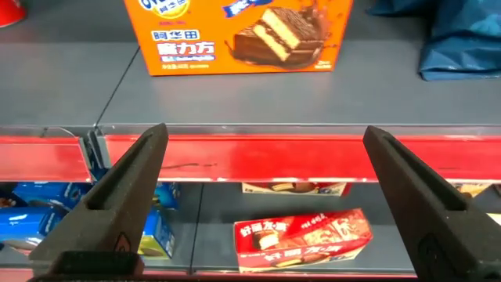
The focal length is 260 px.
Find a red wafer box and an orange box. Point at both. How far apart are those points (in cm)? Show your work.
Red wafer box: pixel (300, 240), depth ≈ 44.3 cm
Orange box: pixel (214, 36), depth ≈ 21.7 cm
Offset in the image plane ≈ 28.6 cm
Depth offset = 44.3 - 21.7 = 22.6 cm
Distance = sqrt(offset in the image plane^2 + depth offset^2) = sqrt(28.6^2 + 22.6^2) = 36.5 cm
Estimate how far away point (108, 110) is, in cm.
21.5
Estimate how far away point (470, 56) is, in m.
0.228
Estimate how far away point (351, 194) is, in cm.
59.9
